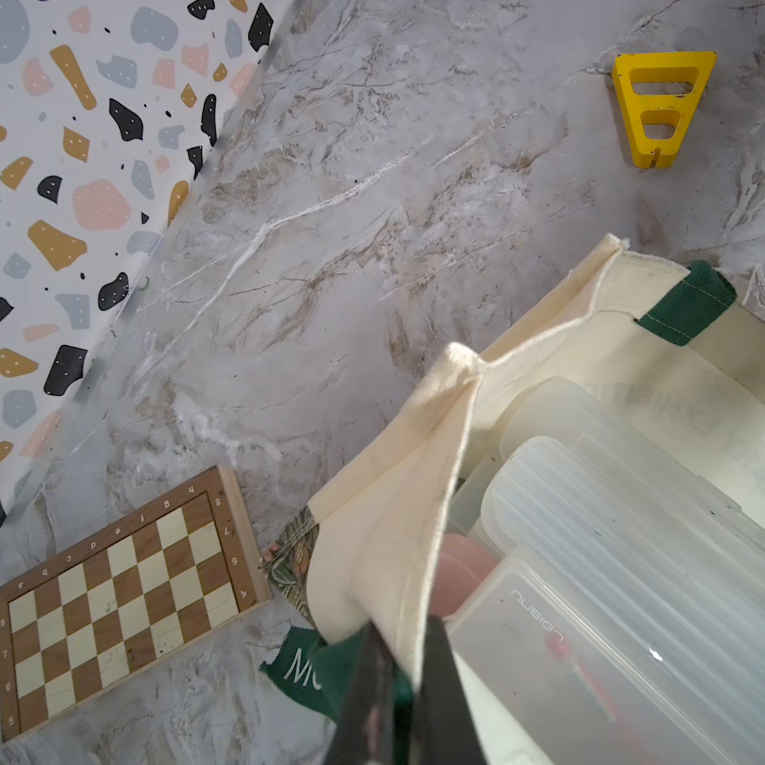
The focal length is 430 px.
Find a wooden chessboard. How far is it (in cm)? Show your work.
Position in the image: (130, 594)
Opposite edges: (82, 540), (150, 664)
Apparent span = sqrt((150 - 82)**2 + (664 - 540)**2) = 141 px
Real span ~ 12.4 cm
Distance from the camera = focal length * real span / apparent span = 430 * 12.4 / 141 = 37.8 cm
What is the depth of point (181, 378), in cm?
46.1
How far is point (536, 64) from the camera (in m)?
0.50
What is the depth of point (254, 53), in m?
0.61
